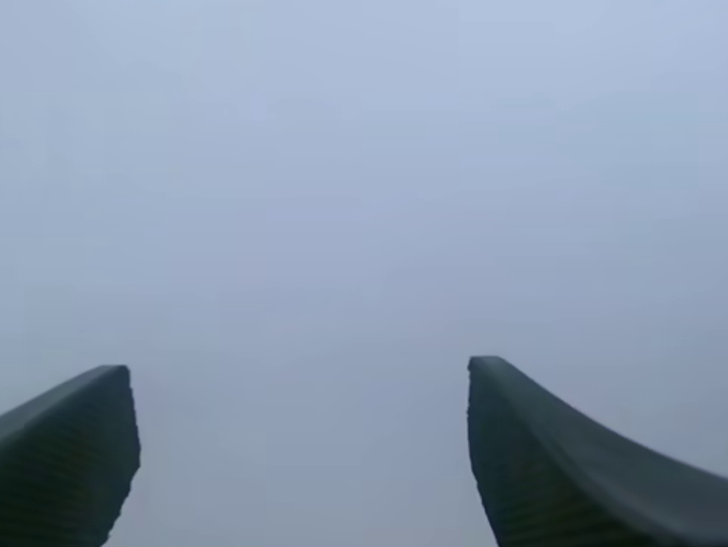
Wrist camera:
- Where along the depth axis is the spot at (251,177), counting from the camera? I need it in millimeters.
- 331 millimeters
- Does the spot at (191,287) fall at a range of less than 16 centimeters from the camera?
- No
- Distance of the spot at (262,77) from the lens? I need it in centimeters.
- 32 centimeters
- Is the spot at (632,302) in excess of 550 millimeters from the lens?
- No
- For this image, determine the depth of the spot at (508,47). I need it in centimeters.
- 32 centimeters
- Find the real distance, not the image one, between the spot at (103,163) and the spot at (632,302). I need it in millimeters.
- 313 millimeters
